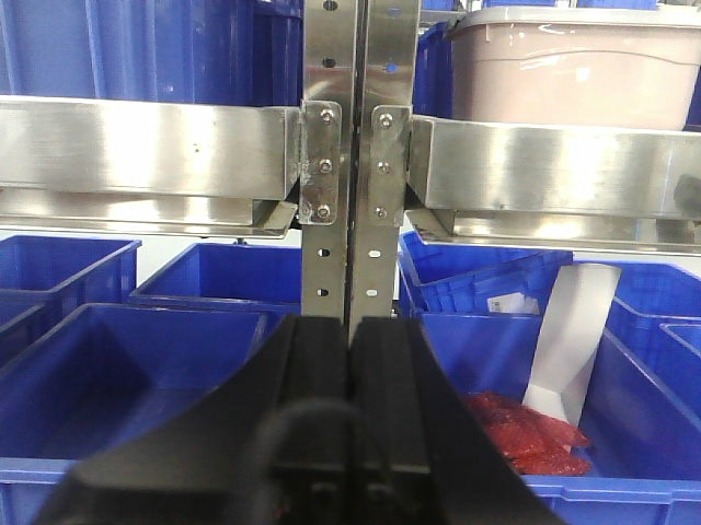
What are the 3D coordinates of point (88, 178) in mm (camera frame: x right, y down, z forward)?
(-195, -46, 423)

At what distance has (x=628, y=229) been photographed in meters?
0.494

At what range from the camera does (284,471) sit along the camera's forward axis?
6.9 cm

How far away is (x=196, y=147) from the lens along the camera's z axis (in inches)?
16.73

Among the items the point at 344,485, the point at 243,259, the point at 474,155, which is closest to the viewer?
the point at 344,485

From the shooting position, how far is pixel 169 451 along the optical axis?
66mm

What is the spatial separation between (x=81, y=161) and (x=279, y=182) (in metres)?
0.157

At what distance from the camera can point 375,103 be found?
1.685 ft

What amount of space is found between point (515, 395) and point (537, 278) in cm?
22.8

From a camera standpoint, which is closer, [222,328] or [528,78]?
[528,78]

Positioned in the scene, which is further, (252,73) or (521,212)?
(252,73)

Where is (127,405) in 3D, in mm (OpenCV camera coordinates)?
(-354, 282, 913)

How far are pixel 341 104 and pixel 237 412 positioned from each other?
449 mm

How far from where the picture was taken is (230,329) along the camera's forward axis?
942 mm

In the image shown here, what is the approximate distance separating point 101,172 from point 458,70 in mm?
386

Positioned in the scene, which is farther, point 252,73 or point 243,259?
point 243,259

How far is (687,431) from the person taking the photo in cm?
74.6

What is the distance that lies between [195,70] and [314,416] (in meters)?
0.495

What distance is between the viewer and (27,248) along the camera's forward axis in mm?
1267

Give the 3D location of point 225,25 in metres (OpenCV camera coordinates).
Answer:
(-0.131, -0.247, 0.629)

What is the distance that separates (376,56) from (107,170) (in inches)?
10.18

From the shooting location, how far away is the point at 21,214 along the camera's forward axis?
0.452 m

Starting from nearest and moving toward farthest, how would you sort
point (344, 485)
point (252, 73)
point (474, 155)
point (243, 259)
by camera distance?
point (344, 485) < point (474, 155) < point (252, 73) < point (243, 259)
